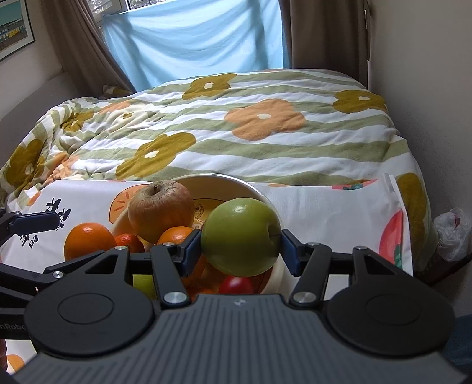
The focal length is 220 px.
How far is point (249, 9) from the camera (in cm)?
106.8
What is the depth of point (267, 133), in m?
0.683
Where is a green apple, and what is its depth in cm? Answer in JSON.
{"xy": [241, 231], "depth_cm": 11.4}
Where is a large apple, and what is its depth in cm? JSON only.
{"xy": [161, 206], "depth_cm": 19.9}
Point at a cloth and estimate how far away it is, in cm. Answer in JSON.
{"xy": [161, 43], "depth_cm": 126.1}
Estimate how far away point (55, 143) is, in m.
0.862
